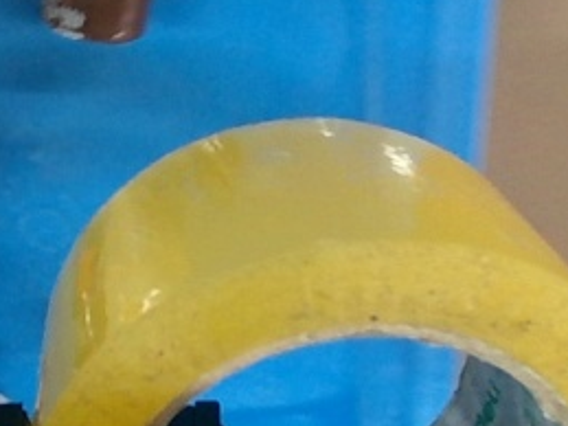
Q1. Under 18 cm from the camera, the point at (424, 25)? Answer in JSON.
A1. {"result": false}

Q2. Under 50 cm from the camera, the point at (367, 385)? Answer in JSON.
A2. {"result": true}

Q3. Under 27 cm from the camera, the point at (248, 236)? Answer in JSON.
A3. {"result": true}

Q4. Under 46 cm from the camera, the point at (202, 45)? Answer in JSON.
A4. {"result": true}

Q5. Under 10 cm from the camera, the point at (452, 148)? Answer in JSON.
A5. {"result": false}

Q6. Under 6 cm from the camera, the point at (474, 343)? Answer in JSON.
A6. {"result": false}

Q7. how far away is the point at (457, 402) from the camera in this shot
In cm, please. Answer in JSON.
A7. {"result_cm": 17.8}

